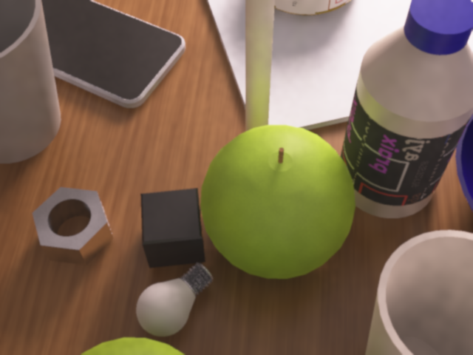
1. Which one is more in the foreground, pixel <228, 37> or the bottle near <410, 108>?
the bottle near <410, 108>
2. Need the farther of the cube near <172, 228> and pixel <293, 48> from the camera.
pixel <293, 48>
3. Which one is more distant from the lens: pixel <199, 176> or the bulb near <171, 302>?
pixel <199, 176>
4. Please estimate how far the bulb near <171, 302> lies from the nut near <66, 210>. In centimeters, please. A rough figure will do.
about 10 centimeters
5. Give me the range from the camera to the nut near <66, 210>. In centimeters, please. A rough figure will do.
about 37 centimeters
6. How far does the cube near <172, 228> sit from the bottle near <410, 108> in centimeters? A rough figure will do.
about 14 centimeters
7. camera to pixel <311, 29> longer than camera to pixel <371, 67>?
yes
